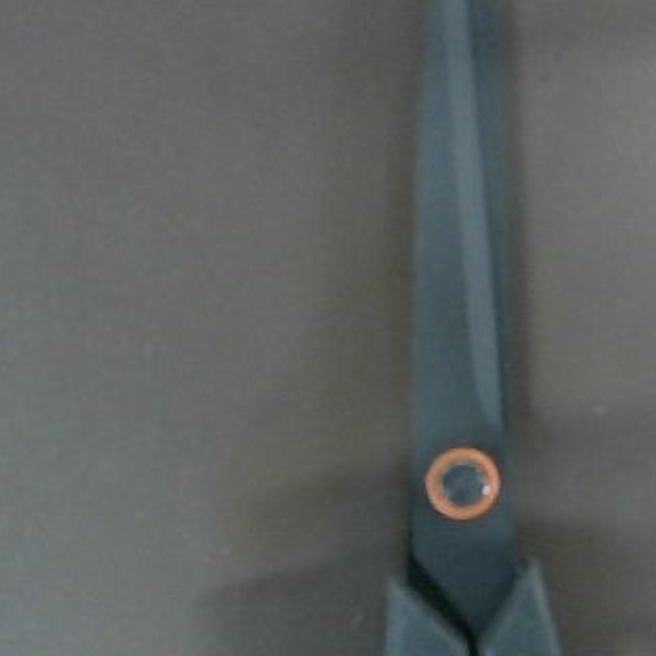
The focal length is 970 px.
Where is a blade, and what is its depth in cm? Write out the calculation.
Pixel: (464, 556)
Opposite edges: (416, 272), (502, 270)
Span in pixels = √((502 - 416)² + (272 - 270)²) = 86 px
Real span ≈ 1.3 cm
Distance from the camera = focal length · real span / span in pixels = 970 · 1.3 / 86 = 14.7 cm
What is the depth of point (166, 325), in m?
0.148
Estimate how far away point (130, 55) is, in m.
0.141
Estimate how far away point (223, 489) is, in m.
0.153
